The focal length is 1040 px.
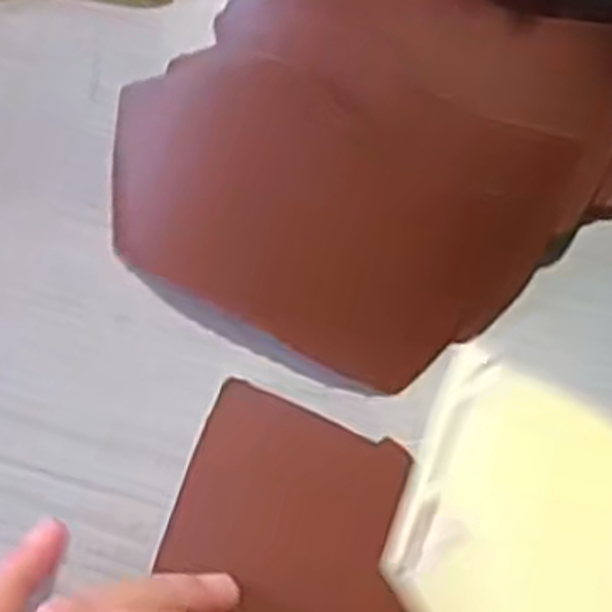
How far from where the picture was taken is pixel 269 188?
1.135 ft

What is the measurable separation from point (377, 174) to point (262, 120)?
4.2 centimetres

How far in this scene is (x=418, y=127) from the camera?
0.34 m

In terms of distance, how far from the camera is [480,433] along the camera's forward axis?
30.1cm

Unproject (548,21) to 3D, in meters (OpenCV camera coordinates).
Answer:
(0.081, -0.098, 0.368)

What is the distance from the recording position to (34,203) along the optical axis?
1.154 feet

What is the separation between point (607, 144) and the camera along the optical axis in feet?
1.17

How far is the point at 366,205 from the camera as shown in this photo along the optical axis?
1.124 ft

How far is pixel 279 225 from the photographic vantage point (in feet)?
1.13

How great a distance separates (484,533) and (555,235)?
10.8cm

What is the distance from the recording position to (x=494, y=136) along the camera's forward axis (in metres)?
0.34

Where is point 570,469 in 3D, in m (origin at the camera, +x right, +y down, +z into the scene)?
(0.069, 0.043, 0.291)

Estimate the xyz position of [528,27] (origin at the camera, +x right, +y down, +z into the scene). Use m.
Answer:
(0.073, -0.094, 0.362)

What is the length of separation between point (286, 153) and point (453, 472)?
0.380ft

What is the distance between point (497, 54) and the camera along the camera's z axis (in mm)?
352
